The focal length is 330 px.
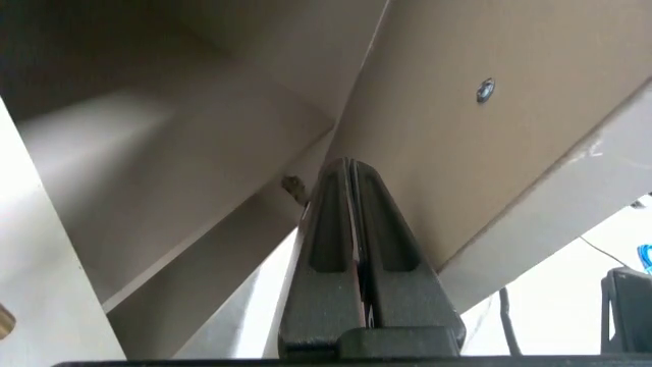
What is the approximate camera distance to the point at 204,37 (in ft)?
1.658

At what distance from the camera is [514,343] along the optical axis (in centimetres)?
80.6

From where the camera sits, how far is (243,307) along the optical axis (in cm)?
69.6

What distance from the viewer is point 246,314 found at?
2.255ft

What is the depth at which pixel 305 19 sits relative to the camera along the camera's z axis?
1.389 ft

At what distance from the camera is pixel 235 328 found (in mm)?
666

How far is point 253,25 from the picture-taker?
1.527 ft

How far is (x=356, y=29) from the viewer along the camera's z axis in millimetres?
397

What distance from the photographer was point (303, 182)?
57.4 cm
